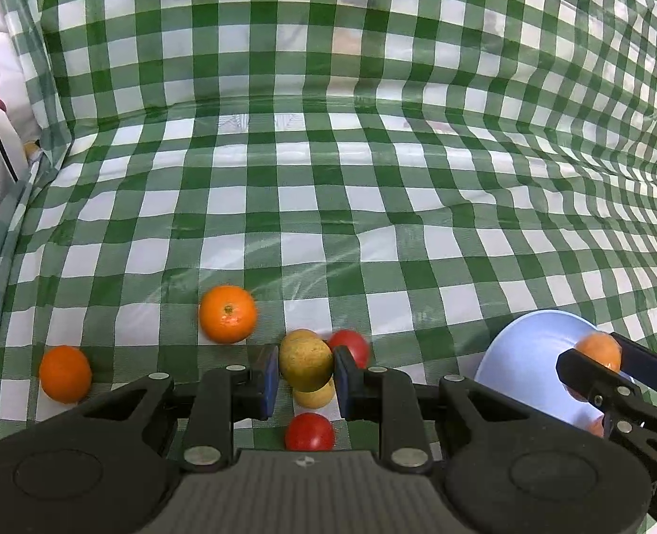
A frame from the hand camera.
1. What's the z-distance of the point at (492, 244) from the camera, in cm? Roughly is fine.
Around 30 centimetres.
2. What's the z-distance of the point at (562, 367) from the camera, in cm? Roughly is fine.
Around 15 centimetres.
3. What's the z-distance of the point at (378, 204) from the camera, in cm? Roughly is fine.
Around 31 centimetres.
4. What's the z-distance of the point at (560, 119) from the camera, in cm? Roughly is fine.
Around 42 centimetres.
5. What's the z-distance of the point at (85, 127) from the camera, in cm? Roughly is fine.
Around 32 centimetres.
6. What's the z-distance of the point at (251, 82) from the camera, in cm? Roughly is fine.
Around 34 centimetres.
